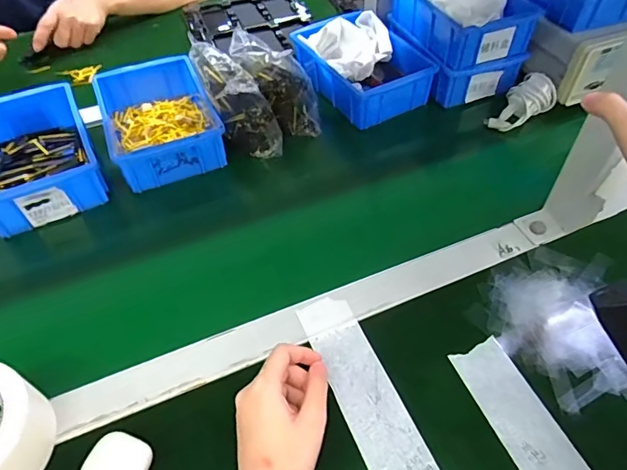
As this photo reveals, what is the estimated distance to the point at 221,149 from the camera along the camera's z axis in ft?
1.99

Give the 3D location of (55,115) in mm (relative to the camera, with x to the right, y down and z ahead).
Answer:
(-359, -167, 664)

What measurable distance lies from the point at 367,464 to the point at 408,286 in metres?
0.18

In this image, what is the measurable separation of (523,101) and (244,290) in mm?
562

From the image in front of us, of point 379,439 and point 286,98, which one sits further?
point 286,98

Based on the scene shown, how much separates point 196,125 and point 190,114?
3.7 centimetres

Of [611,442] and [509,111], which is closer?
[611,442]

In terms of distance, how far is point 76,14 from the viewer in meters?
0.81

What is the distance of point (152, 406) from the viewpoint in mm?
411

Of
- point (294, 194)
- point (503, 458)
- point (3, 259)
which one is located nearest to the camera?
point (503, 458)

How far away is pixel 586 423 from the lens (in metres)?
0.40

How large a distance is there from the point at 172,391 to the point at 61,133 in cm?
45.1

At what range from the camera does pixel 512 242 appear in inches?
20.79

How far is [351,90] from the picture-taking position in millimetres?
642

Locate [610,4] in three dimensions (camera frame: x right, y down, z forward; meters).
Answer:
(0.390, -0.303, 0.602)

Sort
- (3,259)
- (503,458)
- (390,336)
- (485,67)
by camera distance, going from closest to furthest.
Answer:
(503,458), (390,336), (3,259), (485,67)

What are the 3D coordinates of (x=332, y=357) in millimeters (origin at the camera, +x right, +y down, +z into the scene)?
(19, 116, 440)

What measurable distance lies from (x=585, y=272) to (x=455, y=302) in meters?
0.16

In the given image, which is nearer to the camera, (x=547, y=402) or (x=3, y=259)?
(x=547, y=402)

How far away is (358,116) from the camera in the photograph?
658mm

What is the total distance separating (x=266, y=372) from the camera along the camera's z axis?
0.37m

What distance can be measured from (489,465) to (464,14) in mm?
598

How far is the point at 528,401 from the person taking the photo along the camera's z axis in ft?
1.35
